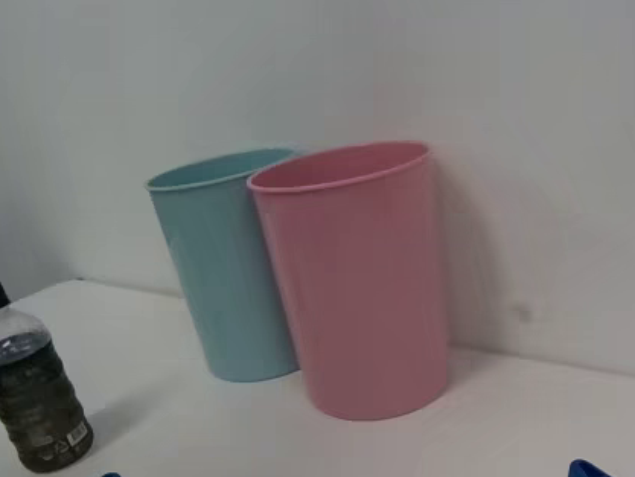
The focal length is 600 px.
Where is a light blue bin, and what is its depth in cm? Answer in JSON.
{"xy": [220, 267], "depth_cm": 58.6}
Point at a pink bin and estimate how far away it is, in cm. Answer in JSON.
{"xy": [357, 282], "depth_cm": 48.6}
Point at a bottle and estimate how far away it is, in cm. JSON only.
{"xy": [35, 396], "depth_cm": 52.8}
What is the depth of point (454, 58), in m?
0.510
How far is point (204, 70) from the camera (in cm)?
68.3
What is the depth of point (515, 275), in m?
0.569
